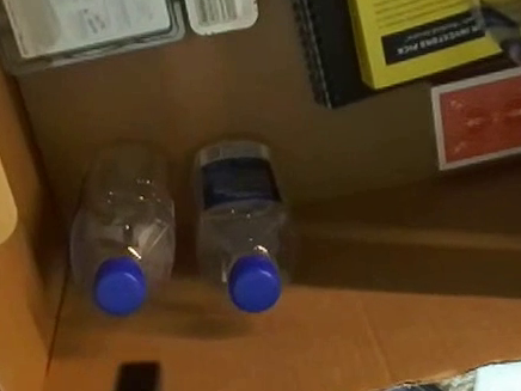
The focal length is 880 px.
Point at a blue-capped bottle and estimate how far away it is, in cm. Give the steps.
Pixel: (122, 226)
Edges: (72, 230), (173, 230)
Apparent span = 173 − 72 = 101 px
True span ≈ 6.2 cm
Depth = focal length × true span / apparent span = 880 × 6.2 / 101 = 54.0 cm
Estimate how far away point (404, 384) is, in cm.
47.5
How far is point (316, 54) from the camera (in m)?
0.611
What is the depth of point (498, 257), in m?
0.574
